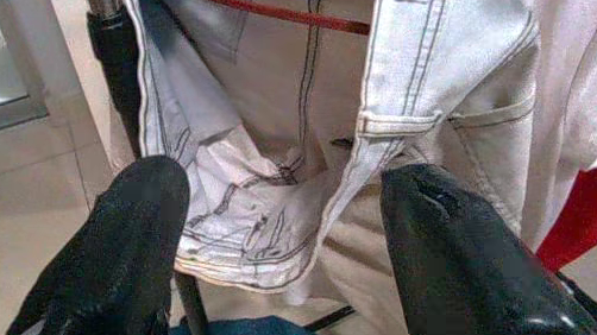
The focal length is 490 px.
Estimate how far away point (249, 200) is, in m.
0.44
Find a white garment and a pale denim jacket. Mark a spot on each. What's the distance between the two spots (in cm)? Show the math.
White garment: at (214, 95), depth ≈ 44.5 cm
Pale denim jacket: at (448, 73), depth ≈ 24.9 cm
Difference in the image plane ≈ 13.2 cm
Depth difference = 44.5 − 24.9 = 19.6 cm
Distance = √(difference in the image plane² + depth difference²) = √(13.2² + 19.6²) = 23.6 cm
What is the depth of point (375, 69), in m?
0.24
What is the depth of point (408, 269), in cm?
8.6
